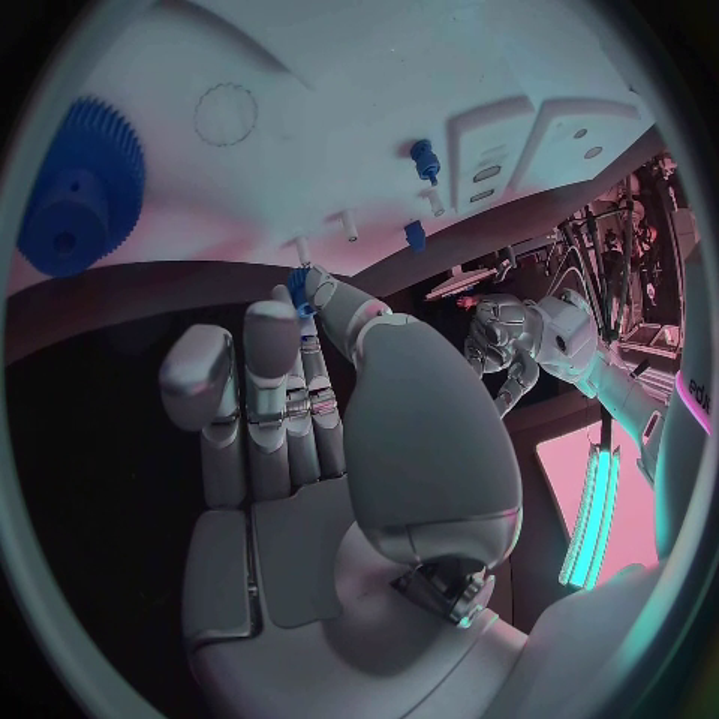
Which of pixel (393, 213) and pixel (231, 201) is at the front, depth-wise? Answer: pixel (231, 201)
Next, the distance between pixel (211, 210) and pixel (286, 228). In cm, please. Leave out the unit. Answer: 5.5
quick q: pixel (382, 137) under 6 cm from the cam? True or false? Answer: false
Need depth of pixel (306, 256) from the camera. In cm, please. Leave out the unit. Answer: 13.6
